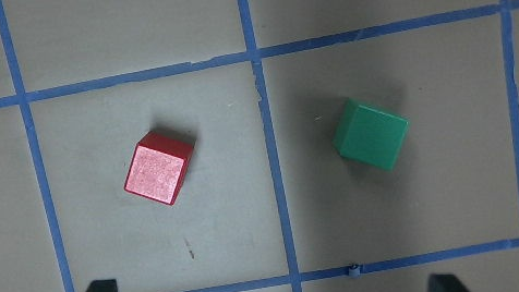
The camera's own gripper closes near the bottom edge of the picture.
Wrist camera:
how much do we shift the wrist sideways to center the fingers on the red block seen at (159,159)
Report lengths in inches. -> 3.1 in to the left.
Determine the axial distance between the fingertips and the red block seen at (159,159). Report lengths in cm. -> ~30.0 cm.
